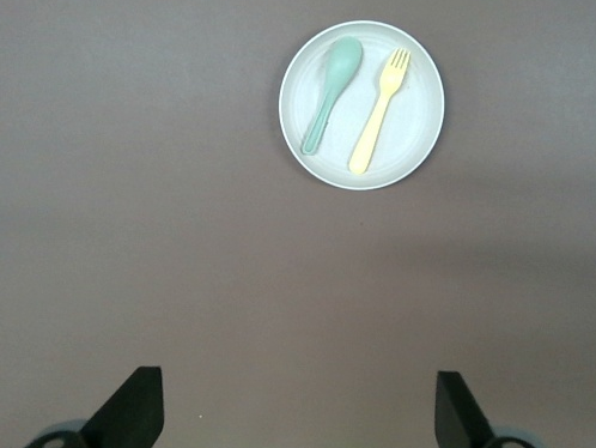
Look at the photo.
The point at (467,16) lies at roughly 54.3 cm from the camera.
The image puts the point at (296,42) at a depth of 57.1 cm.
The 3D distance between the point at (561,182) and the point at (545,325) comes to 19.9 cm.
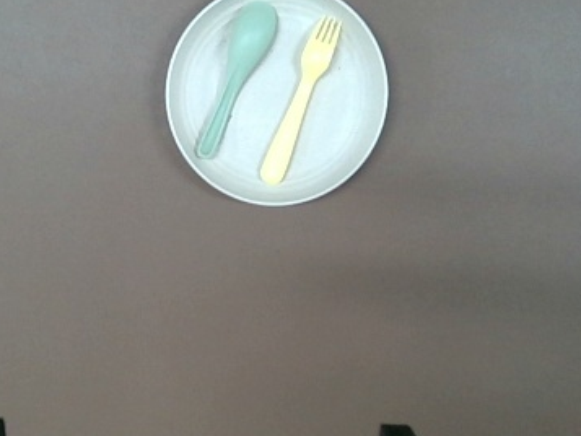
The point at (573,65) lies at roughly 60.6 cm from the camera.
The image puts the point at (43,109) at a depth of 58.1 cm.
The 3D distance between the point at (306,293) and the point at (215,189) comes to 13.7 cm.
